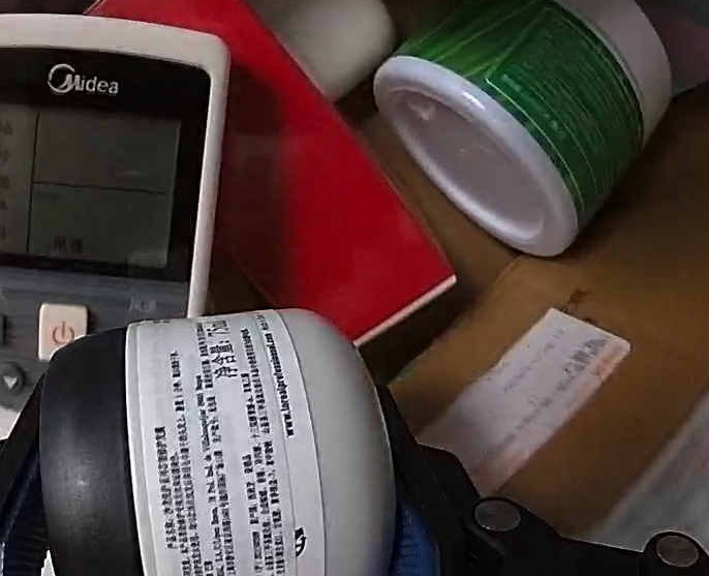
From where the camera stands, is the open cardboard box near (681, 303) or the black lid near (91, 488) closer?
the black lid

Let me know the depth of the red box near (319, 158).
149 mm

What's the depth of the green-labelled white jar near (526, 107) in this frame?
136 mm

Judging by depth only, is point (568, 466) nearer to the viewer than point (130, 575)? Answer yes or no.
no

I'm wondering how far the green-labelled white jar near (526, 107) is from the black lid near (91, 488).
116 mm

